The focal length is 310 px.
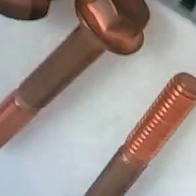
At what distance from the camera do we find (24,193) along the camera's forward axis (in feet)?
0.485

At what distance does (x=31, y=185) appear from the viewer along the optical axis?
14.9 cm

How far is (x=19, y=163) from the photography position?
151mm

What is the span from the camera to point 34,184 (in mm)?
149

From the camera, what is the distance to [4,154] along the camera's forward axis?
5.96 inches

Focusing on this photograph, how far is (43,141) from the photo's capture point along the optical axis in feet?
0.505
